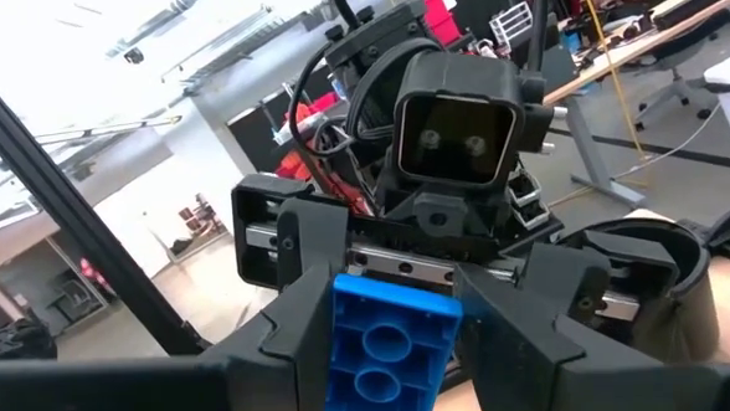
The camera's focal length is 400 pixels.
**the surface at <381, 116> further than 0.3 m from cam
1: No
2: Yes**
1

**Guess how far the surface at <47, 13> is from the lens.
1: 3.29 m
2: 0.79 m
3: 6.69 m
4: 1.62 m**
1

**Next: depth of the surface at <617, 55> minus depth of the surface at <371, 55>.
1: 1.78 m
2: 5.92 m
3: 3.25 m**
1

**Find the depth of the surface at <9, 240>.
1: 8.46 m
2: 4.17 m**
2

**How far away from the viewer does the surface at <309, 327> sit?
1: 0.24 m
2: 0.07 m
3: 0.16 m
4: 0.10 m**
2

